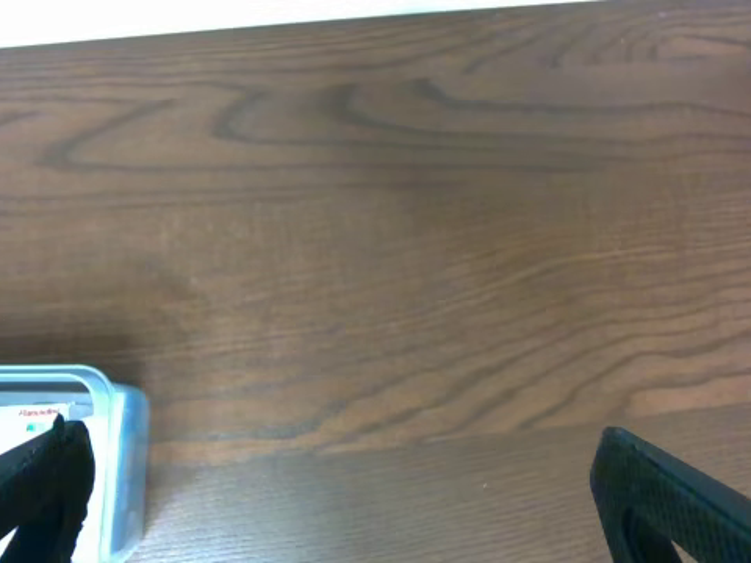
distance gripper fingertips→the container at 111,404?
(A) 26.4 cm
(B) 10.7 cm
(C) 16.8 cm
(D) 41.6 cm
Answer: (A) 26.4 cm
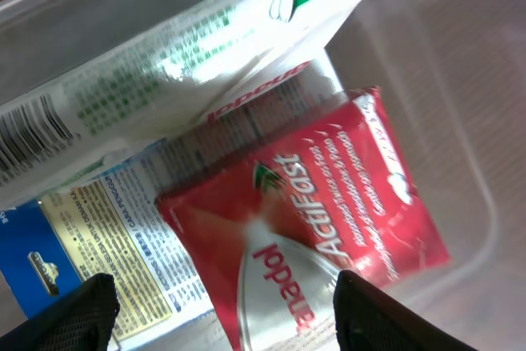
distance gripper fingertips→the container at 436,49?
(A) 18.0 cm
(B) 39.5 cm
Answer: (A) 18.0 cm
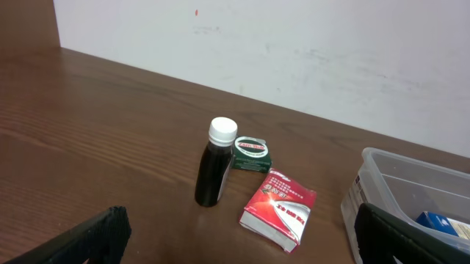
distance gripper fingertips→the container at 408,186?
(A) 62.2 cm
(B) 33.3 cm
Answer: (B) 33.3 cm
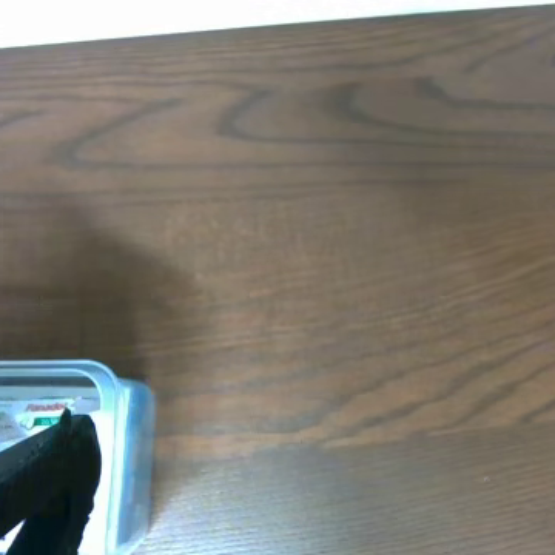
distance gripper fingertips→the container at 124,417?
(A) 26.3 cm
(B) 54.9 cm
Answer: (A) 26.3 cm
